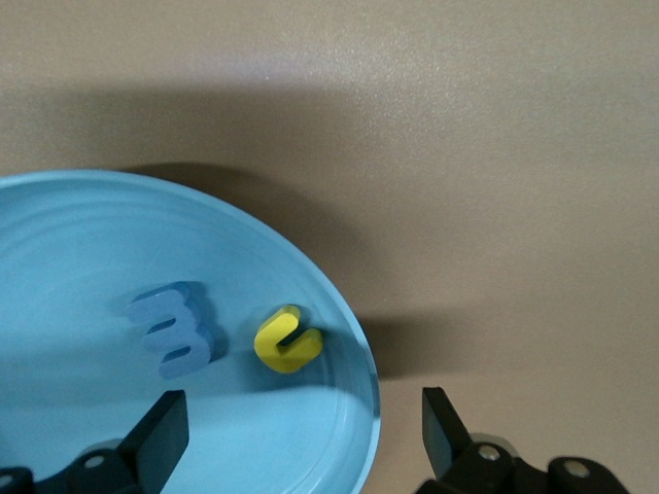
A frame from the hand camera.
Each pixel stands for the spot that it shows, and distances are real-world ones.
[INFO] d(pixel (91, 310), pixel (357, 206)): 11.4 centimetres
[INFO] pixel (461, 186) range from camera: 15.6 centimetres
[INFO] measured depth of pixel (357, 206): 15.6 centimetres
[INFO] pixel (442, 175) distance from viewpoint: 15.4 centimetres
